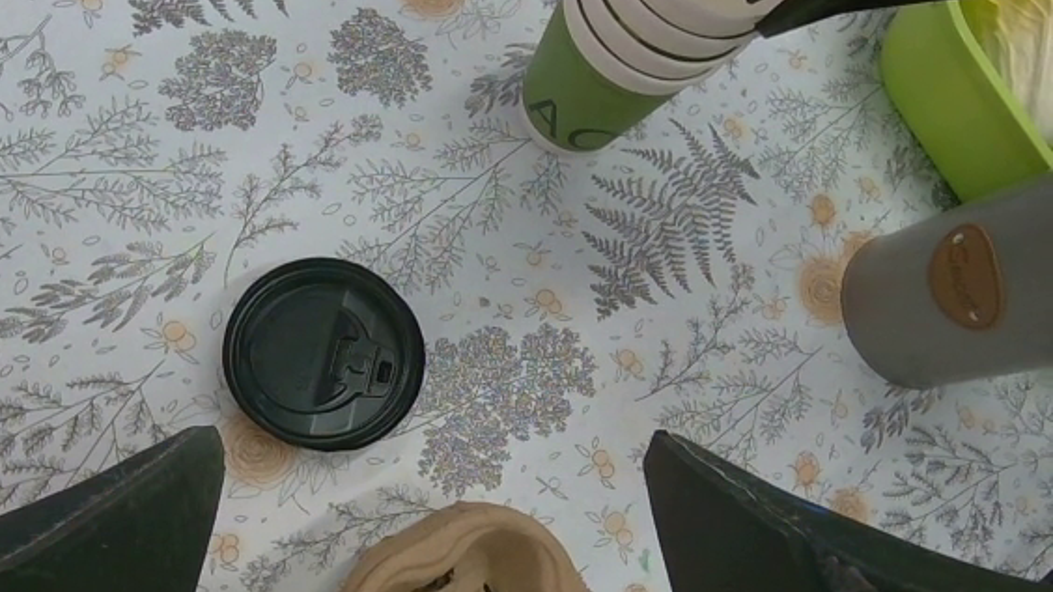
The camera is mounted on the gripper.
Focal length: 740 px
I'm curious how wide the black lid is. I'd put it at 0.097 metres.
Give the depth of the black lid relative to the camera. Approximately 0.363 metres.
